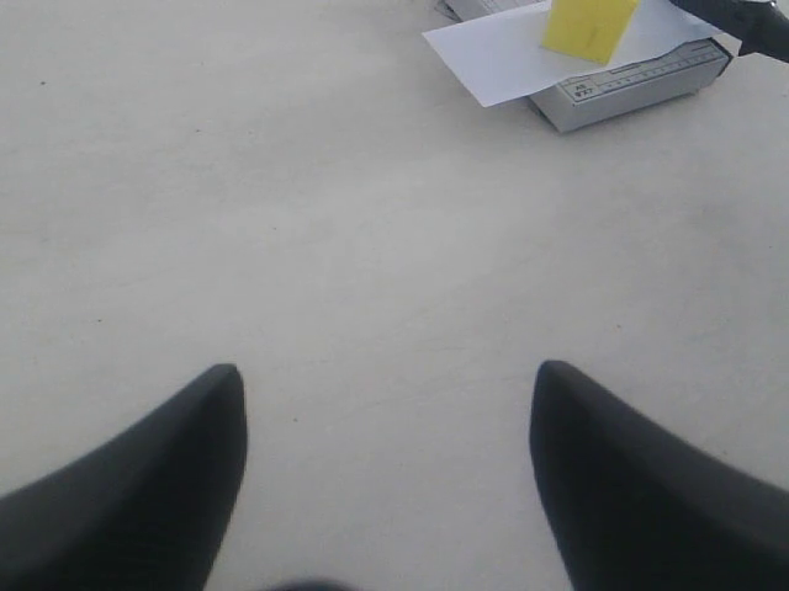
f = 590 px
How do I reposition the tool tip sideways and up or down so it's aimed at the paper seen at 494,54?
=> right 10 cm and up 6 cm
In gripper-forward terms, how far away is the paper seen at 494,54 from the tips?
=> 43 cm
